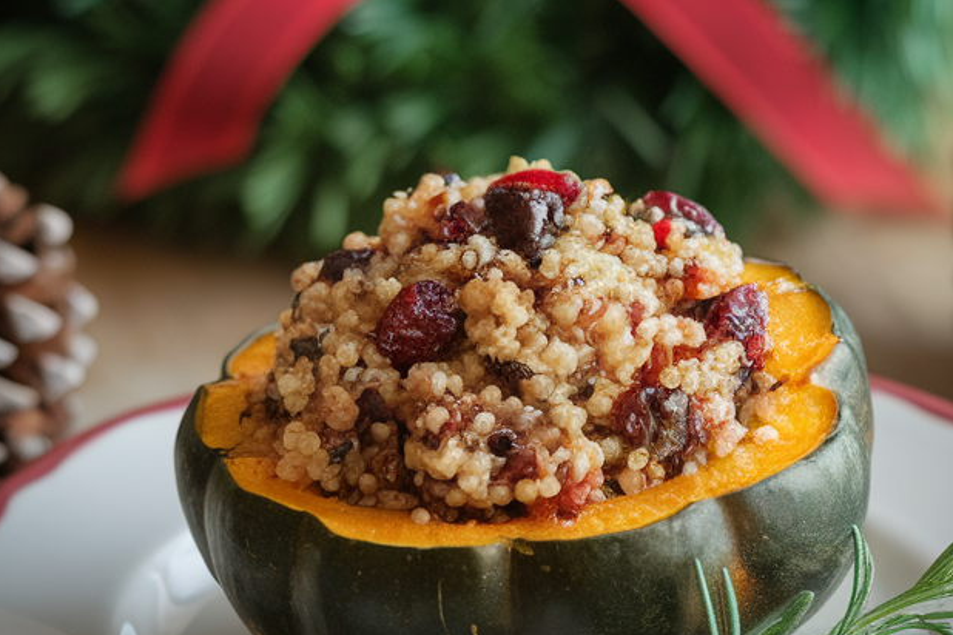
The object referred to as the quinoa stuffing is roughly 94 mm long.
